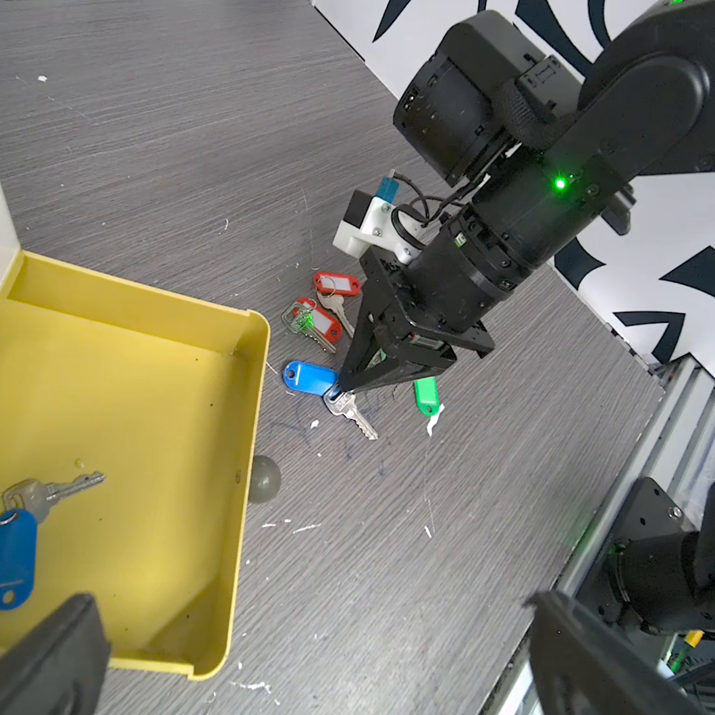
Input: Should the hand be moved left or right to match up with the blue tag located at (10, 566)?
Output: Left.
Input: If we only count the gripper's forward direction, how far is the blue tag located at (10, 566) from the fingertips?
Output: 114 millimeters.
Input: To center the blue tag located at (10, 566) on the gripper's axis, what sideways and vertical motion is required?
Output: 166 millimeters left, 119 millimeters down.
